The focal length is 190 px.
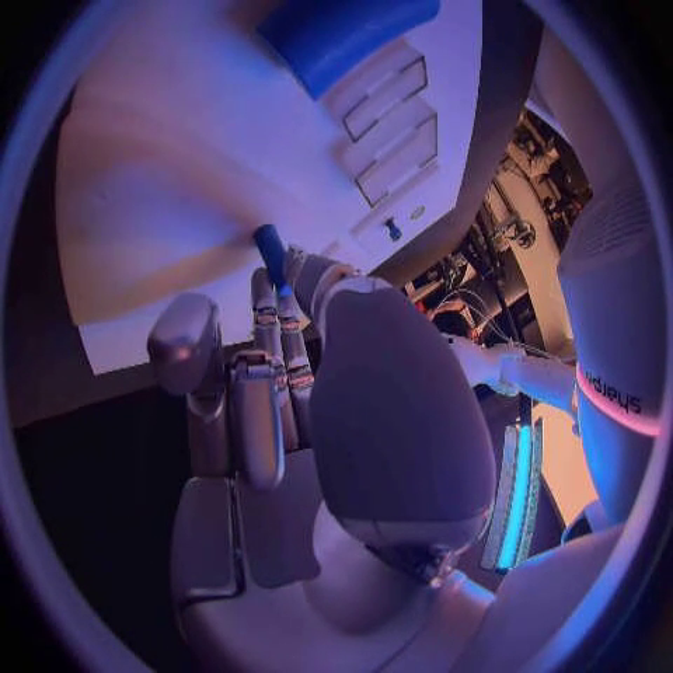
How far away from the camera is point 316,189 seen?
124 mm

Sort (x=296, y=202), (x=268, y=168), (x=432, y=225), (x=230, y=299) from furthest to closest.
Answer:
(x=432, y=225) > (x=230, y=299) > (x=296, y=202) > (x=268, y=168)

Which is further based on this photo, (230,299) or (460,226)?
(460,226)

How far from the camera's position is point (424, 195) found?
0.187 m

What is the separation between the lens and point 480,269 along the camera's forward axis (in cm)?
54.1

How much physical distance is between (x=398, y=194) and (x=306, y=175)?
10.6 cm

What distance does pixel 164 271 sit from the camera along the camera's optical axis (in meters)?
0.100

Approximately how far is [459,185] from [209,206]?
305mm

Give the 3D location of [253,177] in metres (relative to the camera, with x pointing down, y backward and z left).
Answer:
(-0.075, -0.091, 0.046)

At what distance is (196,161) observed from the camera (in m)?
0.064

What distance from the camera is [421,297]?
5.000 ft

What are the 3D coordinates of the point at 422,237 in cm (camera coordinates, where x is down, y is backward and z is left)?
(-15.4, -32.6, -18.0)

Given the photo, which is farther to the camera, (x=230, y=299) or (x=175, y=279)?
(x=230, y=299)

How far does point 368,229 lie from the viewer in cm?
20.3

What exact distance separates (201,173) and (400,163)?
131 millimetres

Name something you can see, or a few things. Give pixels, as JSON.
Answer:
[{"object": "board", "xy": [167, 156]}]

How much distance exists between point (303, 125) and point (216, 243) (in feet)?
0.281

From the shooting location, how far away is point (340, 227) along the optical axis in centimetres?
17.9
